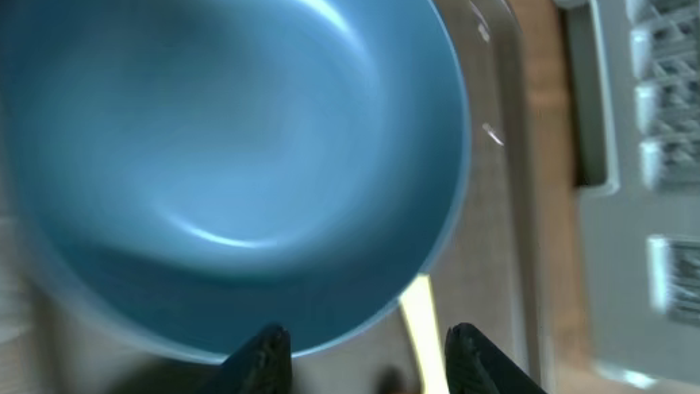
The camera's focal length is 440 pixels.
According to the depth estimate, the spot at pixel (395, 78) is 244 mm from the camera.
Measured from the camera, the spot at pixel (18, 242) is 182 mm away.
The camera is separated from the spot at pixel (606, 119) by 319 mm.
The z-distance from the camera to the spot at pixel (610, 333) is 351 mm.
